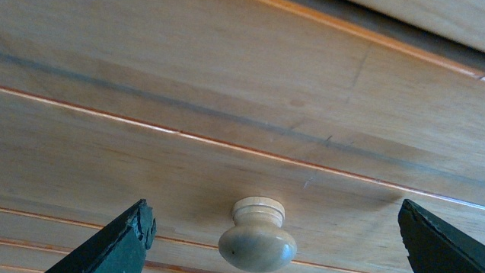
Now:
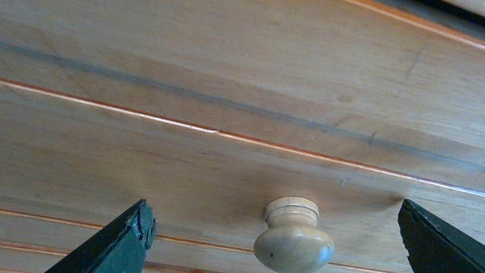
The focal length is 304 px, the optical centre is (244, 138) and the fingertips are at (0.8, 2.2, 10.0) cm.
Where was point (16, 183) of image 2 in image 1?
out of view
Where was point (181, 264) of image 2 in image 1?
[157, 260]
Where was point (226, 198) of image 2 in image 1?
[194, 197]
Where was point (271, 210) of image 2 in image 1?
[237, 209]
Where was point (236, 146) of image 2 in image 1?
[197, 146]
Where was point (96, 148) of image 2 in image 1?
[64, 146]
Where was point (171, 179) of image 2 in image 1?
[139, 177]
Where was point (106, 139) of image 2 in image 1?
[73, 137]
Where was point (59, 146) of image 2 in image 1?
[28, 143]
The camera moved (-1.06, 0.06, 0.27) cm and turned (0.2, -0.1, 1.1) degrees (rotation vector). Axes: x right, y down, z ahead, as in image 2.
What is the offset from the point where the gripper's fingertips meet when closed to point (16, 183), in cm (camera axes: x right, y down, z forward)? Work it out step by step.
Match in image 1: out of view, so can't triangulate
Depth by eye ≈ 9.8 cm
Right of the camera = (x - centre x) · depth / focal length = (16 - 244) · 9.8 / 304 = -7.4 cm
Down from the camera = (y - centre y) · depth / focal length = (183 - 138) · 9.8 / 304 = 1.5 cm
From the fingertips = (right, down, depth) - fingertips = (-7.4, 1.5, 9.8) - (0.8, 2.2, 10.0) = (-8.2, -0.7, -0.2) cm
Would closing now pinch that exact spot? no
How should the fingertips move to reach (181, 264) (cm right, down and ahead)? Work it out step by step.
Match in image 1: (157, 260)
Lens distortion: small
Without the rotation = (157, 260) rotated by (-0.2, 0.1, -1.1) degrees = (160, 263)
Disparity in x = 160 - 181 = -21 px
Pixels from centre = 160 - 244 = -84 px
Depth = (focal length · move right - pixels from centre · move ahead) / disparity = (304 · (-1.06) - (-84) · 0.27) / (-21) = (-322.24 - (-22.68)) / (-21) = -299.56 / (-21) = 14.3 cm
Right of the camera = (x - centre x) · depth / focal length = (181 - 244) · 14.3 / 304 = -3.0 cm
Down from the camera = (y - centre y) · depth / focal length = (264 - 138) · 14.3 / 304 = 5.9 cm
From the fingertips = (right, down, depth) - fingertips = (-3.0, 5.9, 14.3) - (0.8, 2.2, 10.0) = (-3.8, 3.7, 4.3) cm
Would closing now pinch that exact spot? no
